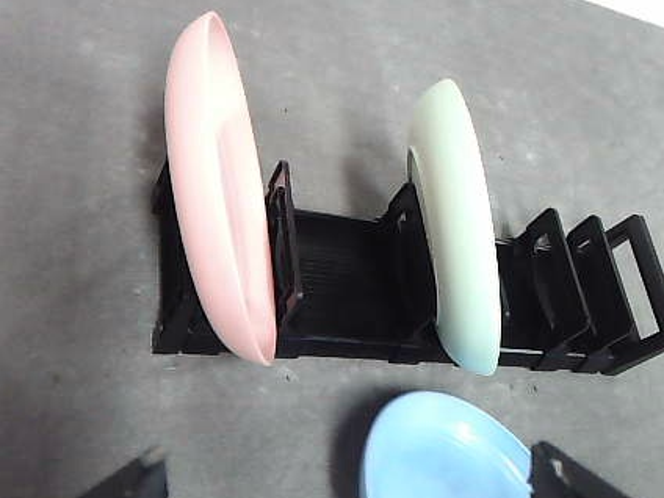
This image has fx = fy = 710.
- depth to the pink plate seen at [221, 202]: 0.327 m
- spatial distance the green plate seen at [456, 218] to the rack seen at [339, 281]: 0.159 m
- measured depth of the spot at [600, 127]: 0.796 m
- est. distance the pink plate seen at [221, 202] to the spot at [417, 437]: 0.251 m
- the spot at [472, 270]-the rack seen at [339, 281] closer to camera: The spot at [472, 270]
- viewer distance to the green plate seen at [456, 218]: 0.390 m
